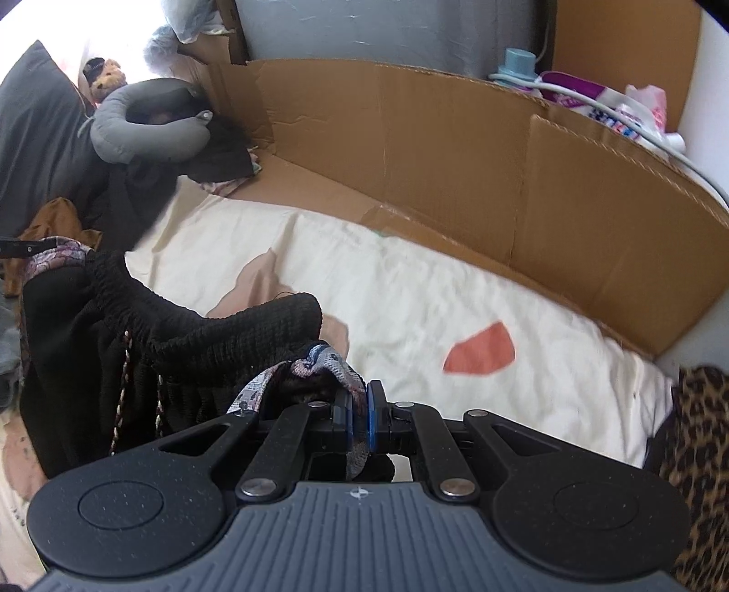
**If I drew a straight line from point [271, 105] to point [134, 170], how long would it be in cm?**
About 28.3 cm apart.

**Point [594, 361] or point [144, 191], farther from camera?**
It's point [144, 191].

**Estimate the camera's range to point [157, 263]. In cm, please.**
Approximately 46.2 cm.

